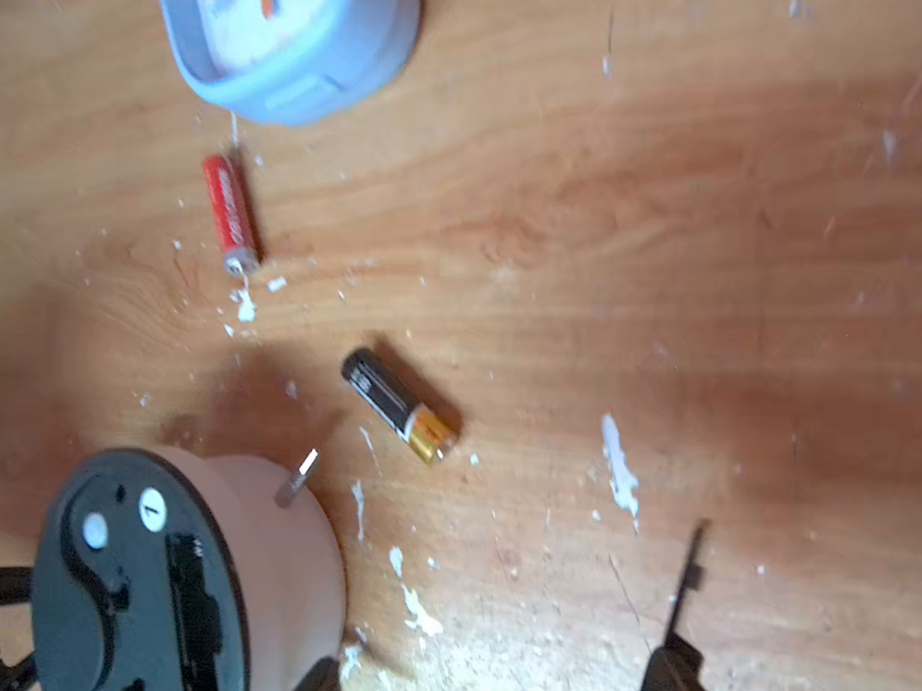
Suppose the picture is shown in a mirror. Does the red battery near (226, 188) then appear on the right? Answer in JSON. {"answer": "yes"}
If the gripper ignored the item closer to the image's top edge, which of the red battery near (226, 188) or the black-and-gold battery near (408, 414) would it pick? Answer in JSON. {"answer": "the black-and-gold battery"}
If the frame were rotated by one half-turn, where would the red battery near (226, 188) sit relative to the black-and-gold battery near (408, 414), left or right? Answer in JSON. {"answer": "right"}
